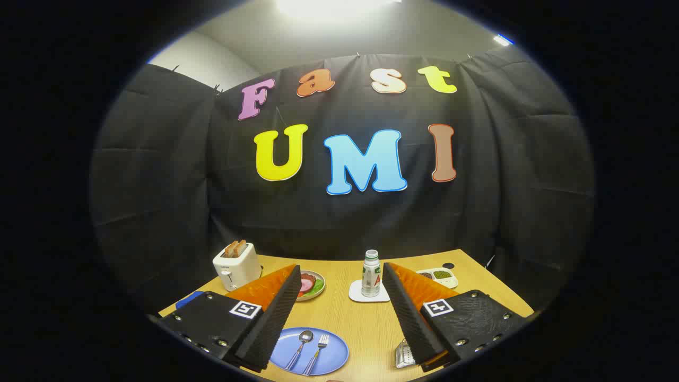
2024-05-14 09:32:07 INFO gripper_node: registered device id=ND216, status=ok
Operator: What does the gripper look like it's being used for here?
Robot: It looks like a tabletop manipulation task with breakfast items, though the exact step isn't clear.
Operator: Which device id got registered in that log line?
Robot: The registered device id is ND216.
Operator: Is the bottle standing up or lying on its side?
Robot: The bottle is standing upright.
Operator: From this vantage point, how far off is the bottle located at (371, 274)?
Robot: 47.4 centimeters.
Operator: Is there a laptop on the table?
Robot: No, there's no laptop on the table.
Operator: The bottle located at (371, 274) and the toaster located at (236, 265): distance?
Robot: 43.5 centimeters.
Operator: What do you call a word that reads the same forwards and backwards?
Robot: It's called a palindrome.
